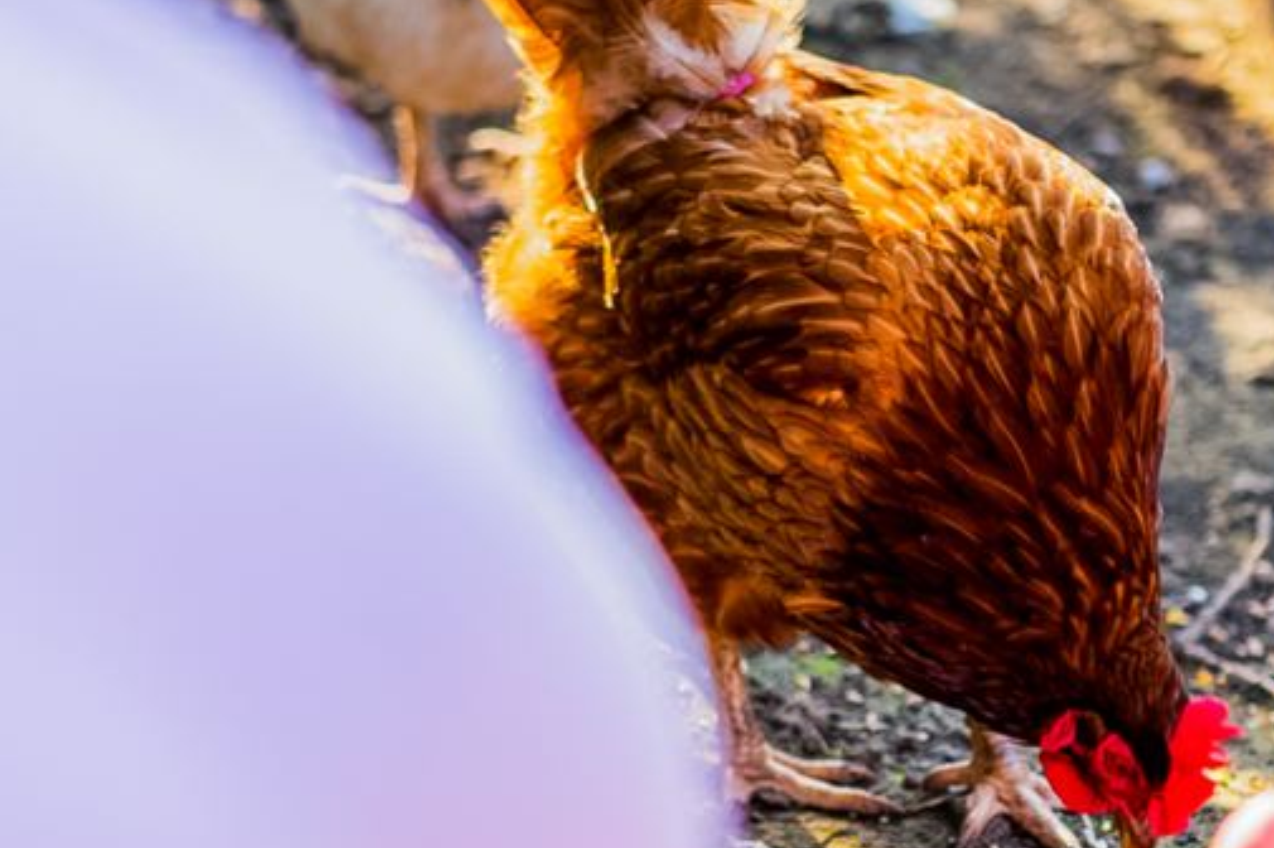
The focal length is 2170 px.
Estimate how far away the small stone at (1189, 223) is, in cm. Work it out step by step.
Edges: (1156, 223), (1214, 223)
Real size ≈ 12.7 cm
Size in pixels = 1214 − 1156 = 58 px
Distance from the camera = focal length × real size / size in pixels = 2170 × 12.7 / 58 = 475.2 cm
